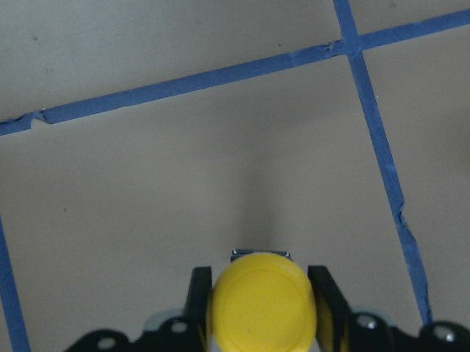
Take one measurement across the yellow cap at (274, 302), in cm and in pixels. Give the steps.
True size ≈ 3.8 cm
Edge pixels: (212, 302), (314, 302)
Size in pixels = 314 - 212 = 102 px
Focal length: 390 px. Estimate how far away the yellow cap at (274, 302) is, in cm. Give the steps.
Depth = focal length * true size / size in pixels = 390 * 3.8 / 102 = 14.5 cm
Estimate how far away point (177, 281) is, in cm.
23.2
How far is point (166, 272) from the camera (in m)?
0.23
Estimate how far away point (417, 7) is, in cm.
25.0
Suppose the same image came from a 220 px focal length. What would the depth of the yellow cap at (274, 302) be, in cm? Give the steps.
Depth = focal length * true size / size in pixels = 220 * 3.8 / 102 = 8.2 cm
